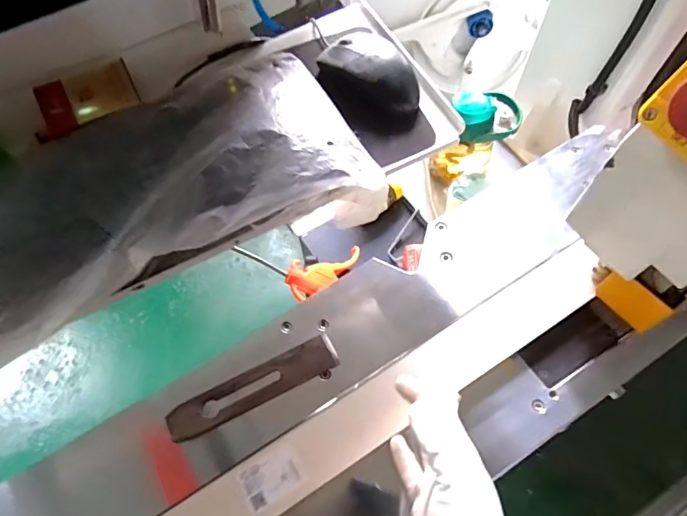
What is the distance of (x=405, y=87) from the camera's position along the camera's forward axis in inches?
17.06

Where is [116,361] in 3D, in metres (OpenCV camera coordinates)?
(-0.744, 0.338, 1.477)

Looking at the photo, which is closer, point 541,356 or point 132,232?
point 132,232

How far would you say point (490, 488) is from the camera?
33.3 cm

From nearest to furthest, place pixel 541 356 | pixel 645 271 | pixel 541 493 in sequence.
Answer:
pixel 645 271 → pixel 541 356 → pixel 541 493

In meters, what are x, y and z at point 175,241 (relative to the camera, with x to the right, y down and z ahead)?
(-0.128, -0.013, 0.348)

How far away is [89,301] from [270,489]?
0.777ft

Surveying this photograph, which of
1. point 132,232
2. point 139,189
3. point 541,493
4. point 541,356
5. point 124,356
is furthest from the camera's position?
point 124,356

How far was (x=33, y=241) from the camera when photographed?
1.227 feet

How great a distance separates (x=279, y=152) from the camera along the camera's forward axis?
0.377m

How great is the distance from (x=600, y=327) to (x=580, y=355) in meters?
0.042

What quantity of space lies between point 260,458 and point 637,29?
758 mm

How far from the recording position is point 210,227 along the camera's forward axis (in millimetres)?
359

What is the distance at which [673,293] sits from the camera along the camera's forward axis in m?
0.436

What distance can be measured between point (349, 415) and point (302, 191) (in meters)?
0.228

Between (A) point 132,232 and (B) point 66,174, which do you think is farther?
(B) point 66,174

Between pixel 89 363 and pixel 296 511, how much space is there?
32.79 inches

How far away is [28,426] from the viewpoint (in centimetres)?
135.1

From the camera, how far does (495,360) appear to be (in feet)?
1.564

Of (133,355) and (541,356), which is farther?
(133,355)

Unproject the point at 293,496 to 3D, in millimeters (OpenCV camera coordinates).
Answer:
(-47, 221, 425)

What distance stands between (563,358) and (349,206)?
54.6 centimetres

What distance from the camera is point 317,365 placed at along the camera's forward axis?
481mm
